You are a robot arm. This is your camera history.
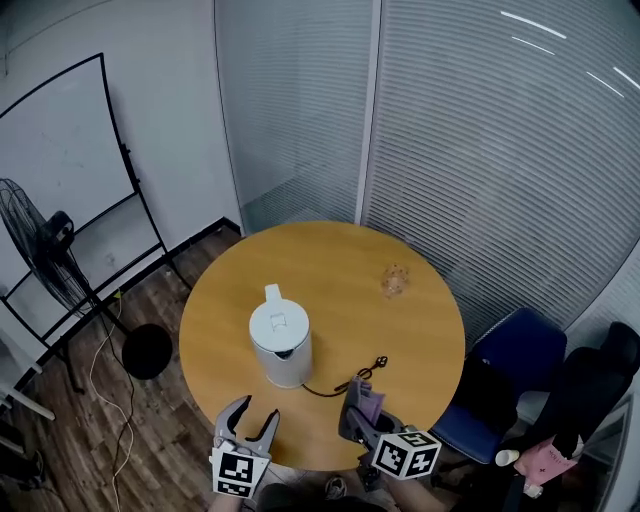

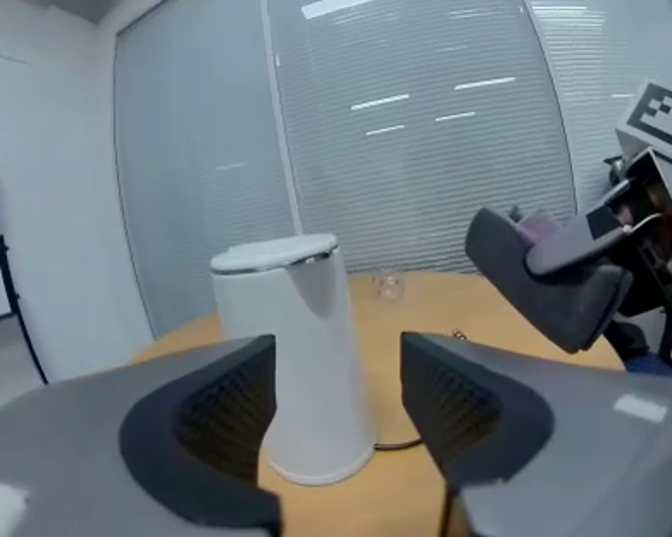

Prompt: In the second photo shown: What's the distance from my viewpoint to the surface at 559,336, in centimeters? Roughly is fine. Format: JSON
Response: {"value_cm": 16}

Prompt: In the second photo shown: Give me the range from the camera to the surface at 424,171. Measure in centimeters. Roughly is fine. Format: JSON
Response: {"value_cm": 87}

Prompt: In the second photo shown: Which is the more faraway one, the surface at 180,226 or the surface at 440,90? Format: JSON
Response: {"value": "surface at 180,226"}

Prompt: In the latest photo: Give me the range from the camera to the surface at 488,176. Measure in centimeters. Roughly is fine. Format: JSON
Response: {"value_cm": 81}

